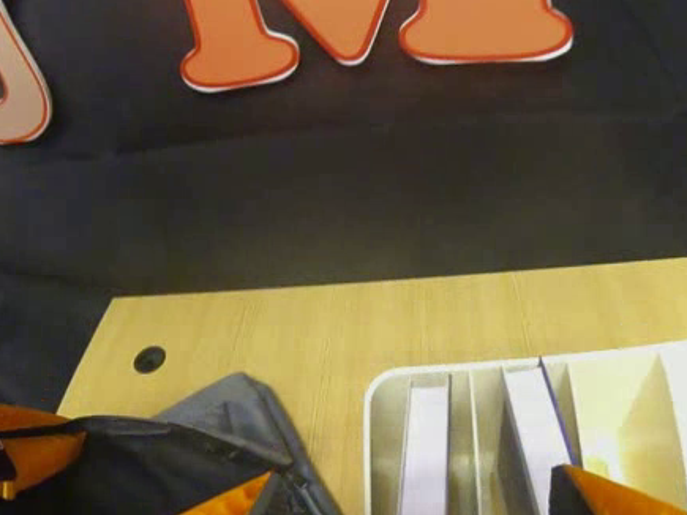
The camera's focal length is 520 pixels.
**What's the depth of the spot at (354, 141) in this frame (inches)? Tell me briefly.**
20.8 inches from the camera.

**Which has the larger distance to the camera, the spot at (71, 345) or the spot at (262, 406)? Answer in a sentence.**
The spot at (71, 345) is the farther one.

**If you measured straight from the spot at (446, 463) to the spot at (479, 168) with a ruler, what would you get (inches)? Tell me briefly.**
About 14.7 inches, straight-line.

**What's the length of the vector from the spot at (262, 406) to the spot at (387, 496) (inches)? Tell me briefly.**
Straight line: 8.7 inches.

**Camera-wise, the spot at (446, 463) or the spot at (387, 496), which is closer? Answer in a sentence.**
The closer one is the spot at (446, 463).

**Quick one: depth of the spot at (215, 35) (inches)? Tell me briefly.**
Maybe 16.4 inches.

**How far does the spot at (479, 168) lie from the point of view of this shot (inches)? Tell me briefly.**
Close to 21.3 inches.

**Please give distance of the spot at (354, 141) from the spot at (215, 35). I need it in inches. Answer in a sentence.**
That's roughly 7.7 inches.

